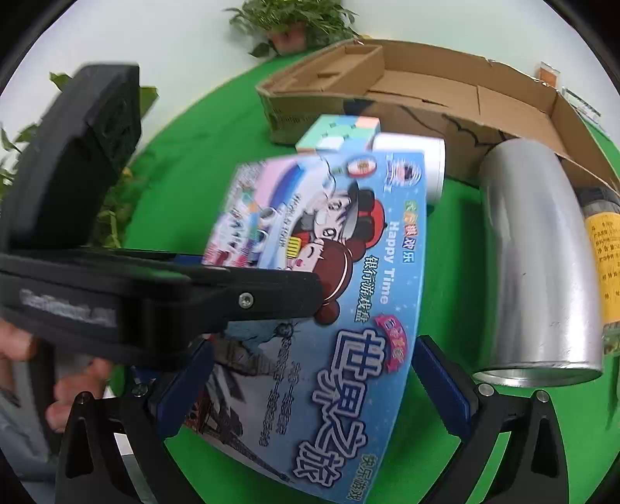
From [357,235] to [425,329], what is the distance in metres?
0.080

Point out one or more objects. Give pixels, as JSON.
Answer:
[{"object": "yellow-labelled jar", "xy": [603, 268]}]

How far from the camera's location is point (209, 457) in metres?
0.124

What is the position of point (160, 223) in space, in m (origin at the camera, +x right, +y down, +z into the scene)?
(-0.191, -0.055, 0.265)

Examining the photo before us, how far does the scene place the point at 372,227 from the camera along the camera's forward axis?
115 millimetres

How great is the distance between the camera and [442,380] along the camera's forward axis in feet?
0.238

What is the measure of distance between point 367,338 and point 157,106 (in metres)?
0.823

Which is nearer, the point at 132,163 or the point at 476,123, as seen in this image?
the point at 476,123

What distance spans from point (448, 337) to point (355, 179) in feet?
0.381

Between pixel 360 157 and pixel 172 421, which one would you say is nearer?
pixel 172 421

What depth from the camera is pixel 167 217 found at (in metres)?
0.267

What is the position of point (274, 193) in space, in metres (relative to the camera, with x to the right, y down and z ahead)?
(-0.021, -0.048, 0.152)

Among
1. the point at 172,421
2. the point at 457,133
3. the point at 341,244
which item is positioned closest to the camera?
the point at 172,421

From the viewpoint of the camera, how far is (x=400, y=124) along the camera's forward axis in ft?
0.595

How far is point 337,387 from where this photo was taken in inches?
3.80

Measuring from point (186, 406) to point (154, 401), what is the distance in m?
0.017

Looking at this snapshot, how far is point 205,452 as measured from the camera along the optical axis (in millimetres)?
127

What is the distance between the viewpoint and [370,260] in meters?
0.110
